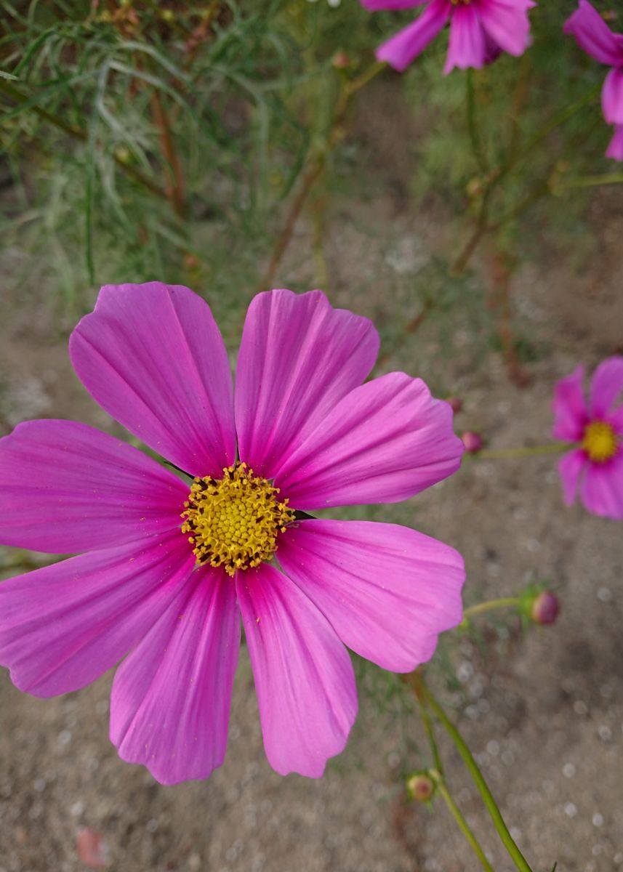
> Determine the length of the pink petal at (179, 683). (Unit: centimeters)
3 centimeters.
> Let me check the distance from the pink petal at (179, 683) to the yellow disc floret at (235, 519). (Unit: centimeters)
2 centimeters.
> Would a 3 centimeters slot accommodate the pink petal at (179, 683) widthwise? Write 1 for yes and 0 for no.
1
